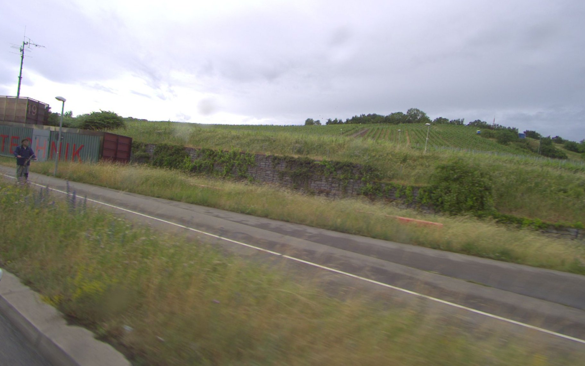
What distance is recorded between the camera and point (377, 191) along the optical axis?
19.2 m

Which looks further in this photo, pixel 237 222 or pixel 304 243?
pixel 237 222

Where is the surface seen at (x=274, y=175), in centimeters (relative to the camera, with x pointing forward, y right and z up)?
(2309, -132, 51)

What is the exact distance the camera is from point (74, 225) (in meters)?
5.40

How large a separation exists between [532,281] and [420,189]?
1044 centimetres

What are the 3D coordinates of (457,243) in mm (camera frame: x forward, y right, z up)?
(10844, 5731, -2014)

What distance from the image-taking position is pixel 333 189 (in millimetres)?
20855

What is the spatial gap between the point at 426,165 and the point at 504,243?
1025 centimetres

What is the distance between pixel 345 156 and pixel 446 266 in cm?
1559

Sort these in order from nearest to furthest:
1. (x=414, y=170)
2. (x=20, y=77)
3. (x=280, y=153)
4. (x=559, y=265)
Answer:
(x=559, y=265)
(x=414, y=170)
(x=280, y=153)
(x=20, y=77)

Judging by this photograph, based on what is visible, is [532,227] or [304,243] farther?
[532,227]

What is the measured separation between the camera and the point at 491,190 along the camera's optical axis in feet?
53.8

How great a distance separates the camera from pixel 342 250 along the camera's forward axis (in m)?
8.53

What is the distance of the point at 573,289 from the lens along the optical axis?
7.57 m

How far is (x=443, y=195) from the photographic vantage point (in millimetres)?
16835

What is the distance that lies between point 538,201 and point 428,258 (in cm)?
1280

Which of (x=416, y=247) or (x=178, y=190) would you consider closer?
(x=416, y=247)

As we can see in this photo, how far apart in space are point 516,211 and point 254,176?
16581mm

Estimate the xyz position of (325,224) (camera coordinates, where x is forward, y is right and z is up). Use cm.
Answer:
(1197, 127, -152)

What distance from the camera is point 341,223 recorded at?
459 inches

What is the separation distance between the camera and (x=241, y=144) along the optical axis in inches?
1092

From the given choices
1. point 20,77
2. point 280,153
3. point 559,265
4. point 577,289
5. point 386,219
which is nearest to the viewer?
point 577,289

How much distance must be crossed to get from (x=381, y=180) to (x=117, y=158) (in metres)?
21.0
